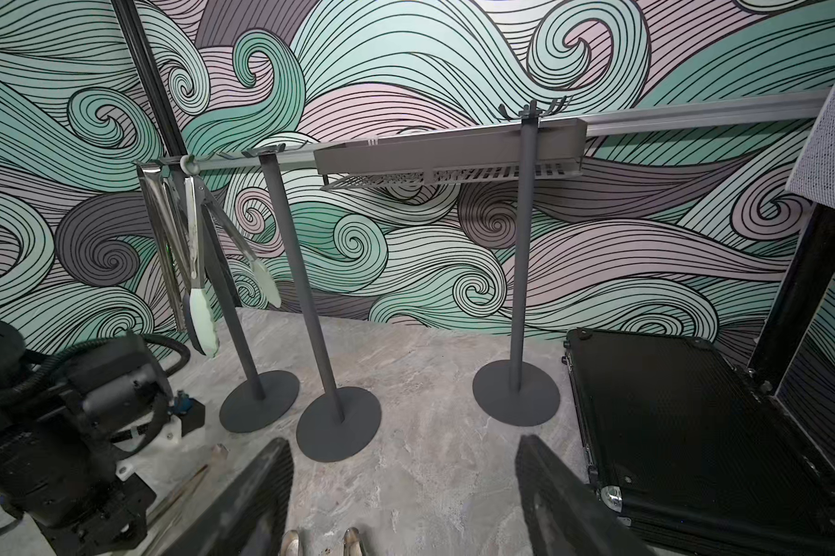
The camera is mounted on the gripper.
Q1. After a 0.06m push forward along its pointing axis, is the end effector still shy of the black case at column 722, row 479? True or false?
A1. True.

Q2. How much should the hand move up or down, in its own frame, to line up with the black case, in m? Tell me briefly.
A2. Approximately 0.243m down.

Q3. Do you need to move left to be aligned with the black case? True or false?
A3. False.

